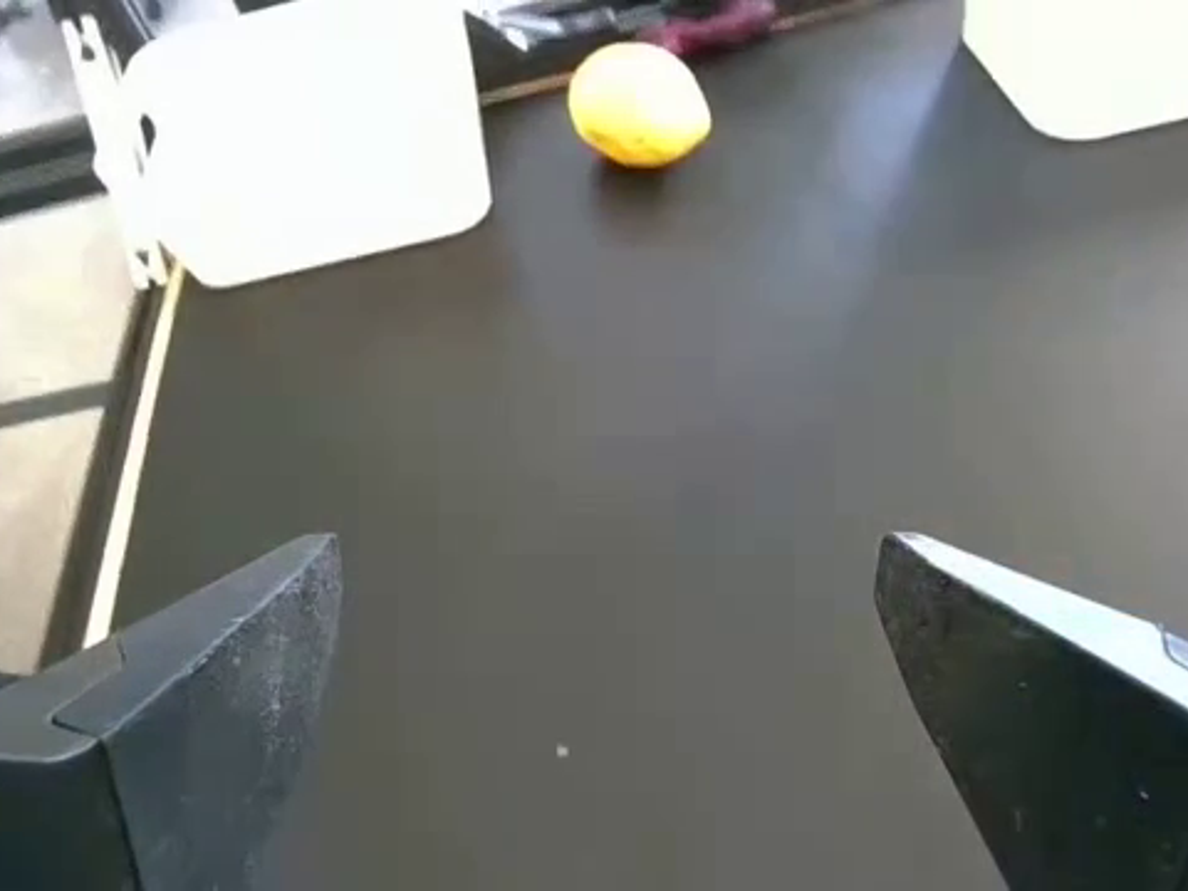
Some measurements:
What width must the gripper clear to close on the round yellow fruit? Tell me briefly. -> That'd be about 6.8 centimeters.
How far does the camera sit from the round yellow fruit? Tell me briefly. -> Its depth is about 42.8 centimeters.
